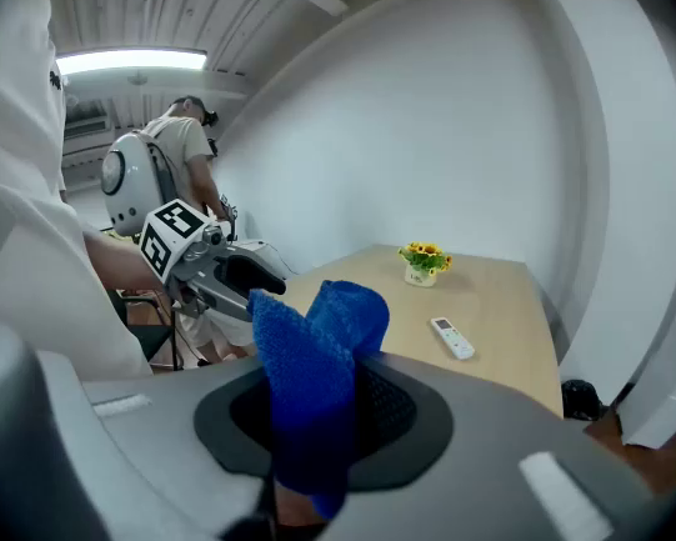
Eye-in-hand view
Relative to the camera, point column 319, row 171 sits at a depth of 152cm.
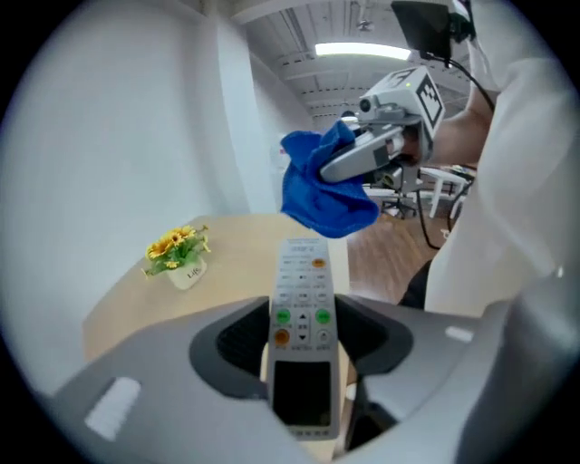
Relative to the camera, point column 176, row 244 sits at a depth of 29cm.
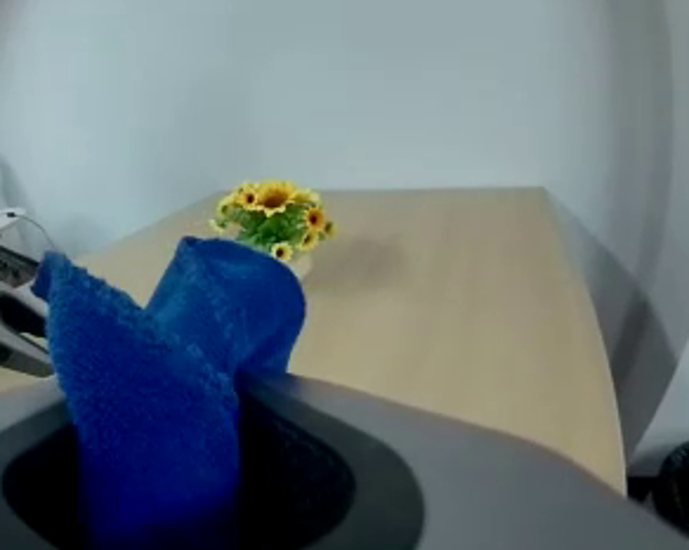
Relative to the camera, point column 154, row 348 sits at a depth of 7cm.
